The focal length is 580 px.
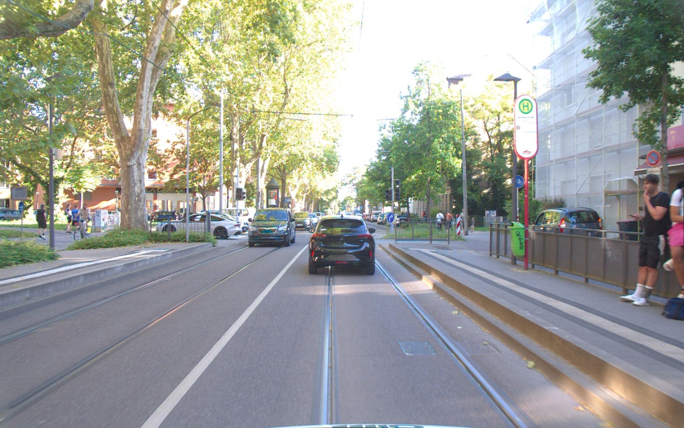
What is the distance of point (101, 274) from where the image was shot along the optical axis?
11949 mm

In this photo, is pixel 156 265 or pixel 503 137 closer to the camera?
pixel 156 265

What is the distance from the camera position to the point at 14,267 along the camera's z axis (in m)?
12.7

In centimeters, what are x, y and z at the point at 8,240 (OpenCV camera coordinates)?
(-806, 68, 1364)

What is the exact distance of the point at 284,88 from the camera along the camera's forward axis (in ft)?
172

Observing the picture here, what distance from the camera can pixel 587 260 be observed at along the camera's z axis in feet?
35.1

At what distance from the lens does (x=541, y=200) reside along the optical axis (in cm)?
3536

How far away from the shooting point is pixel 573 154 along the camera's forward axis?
3089 cm

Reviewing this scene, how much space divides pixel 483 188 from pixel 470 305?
5520 centimetres

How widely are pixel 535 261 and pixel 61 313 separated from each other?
32.3ft

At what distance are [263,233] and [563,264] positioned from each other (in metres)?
16.5

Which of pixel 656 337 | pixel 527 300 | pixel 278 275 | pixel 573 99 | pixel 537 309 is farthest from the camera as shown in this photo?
pixel 573 99

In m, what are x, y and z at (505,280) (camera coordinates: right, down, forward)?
(2.84, 1.20, 10.35)

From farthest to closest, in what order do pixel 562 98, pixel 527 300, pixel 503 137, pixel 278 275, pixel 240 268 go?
pixel 503 137 > pixel 562 98 > pixel 240 268 > pixel 278 275 > pixel 527 300

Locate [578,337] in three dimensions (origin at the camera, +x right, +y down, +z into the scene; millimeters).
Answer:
(2227, 1167, 5552)

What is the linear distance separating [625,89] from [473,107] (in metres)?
41.7

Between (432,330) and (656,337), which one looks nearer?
(656,337)

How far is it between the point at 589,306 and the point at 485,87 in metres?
53.3

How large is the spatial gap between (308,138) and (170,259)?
1105 inches

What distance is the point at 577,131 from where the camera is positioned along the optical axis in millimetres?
30266

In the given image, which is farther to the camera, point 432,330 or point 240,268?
point 240,268

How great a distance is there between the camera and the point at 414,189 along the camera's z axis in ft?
170

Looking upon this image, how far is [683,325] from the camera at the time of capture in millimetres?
6358
